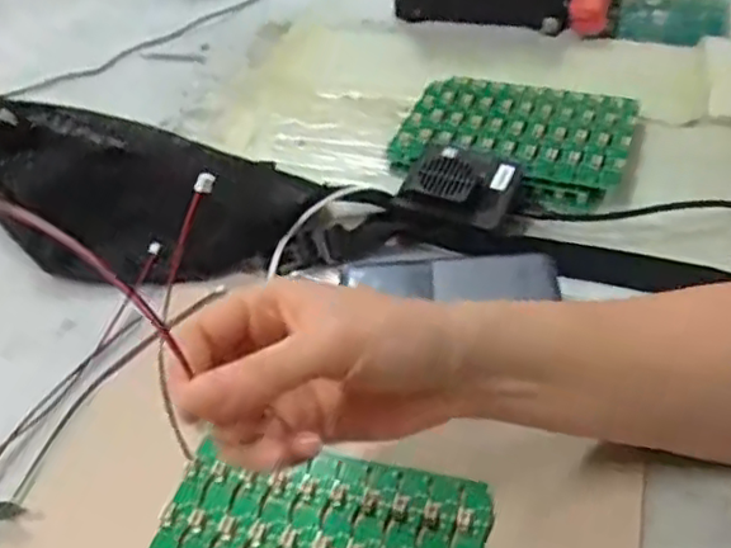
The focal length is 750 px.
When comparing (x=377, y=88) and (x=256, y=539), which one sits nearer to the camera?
(x=256, y=539)

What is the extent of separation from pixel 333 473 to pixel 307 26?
53.2 cm

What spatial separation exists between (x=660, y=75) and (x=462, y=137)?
0.252 m

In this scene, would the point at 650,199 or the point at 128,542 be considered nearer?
the point at 128,542

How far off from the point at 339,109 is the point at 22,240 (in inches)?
11.25

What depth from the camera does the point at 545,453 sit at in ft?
1.354

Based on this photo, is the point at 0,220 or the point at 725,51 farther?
the point at 725,51

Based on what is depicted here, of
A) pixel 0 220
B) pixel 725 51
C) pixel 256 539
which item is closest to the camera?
pixel 256 539

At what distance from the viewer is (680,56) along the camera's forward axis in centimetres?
71.1

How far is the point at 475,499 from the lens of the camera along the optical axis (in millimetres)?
394

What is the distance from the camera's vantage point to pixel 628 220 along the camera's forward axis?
1.745 ft

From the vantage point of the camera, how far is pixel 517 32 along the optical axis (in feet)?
2.528

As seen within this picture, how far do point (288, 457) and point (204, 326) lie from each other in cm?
6.2

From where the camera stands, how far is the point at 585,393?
349mm

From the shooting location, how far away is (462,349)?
12.52 inches

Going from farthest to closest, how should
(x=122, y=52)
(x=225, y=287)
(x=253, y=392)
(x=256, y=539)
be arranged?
(x=122, y=52), (x=225, y=287), (x=256, y=539), (x=253, y=392)

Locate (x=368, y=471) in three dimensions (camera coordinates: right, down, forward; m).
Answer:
(0.002, 0.107, 0.409)

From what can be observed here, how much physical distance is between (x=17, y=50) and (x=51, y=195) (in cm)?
29.7

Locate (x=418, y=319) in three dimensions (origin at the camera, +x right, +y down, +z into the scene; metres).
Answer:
(0.022, 0.019, 0.313)

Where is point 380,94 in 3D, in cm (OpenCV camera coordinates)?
(1.4, -16.8, 70.3)

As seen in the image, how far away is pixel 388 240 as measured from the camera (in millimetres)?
539

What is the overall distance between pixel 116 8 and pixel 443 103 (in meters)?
0.421

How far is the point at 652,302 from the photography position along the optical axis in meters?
0.382
